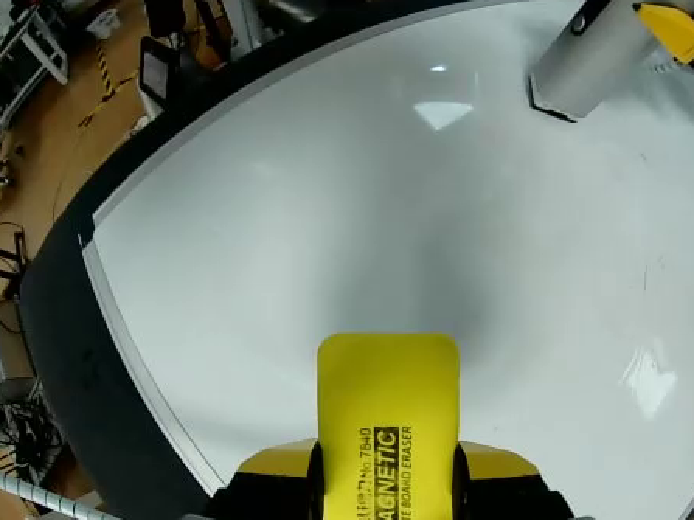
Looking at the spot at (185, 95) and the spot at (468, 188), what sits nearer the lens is the spot at (468, 188).
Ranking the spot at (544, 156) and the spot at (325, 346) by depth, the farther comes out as the spot at (544, 156).
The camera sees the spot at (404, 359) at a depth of 98 millimeters.
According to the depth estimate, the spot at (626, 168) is 200 millimeters from the camera.
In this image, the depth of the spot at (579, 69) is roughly 159 millimeters.
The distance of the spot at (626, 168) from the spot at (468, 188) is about 165 millimeters.
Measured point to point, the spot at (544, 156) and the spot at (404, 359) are 200 millimeters apart.
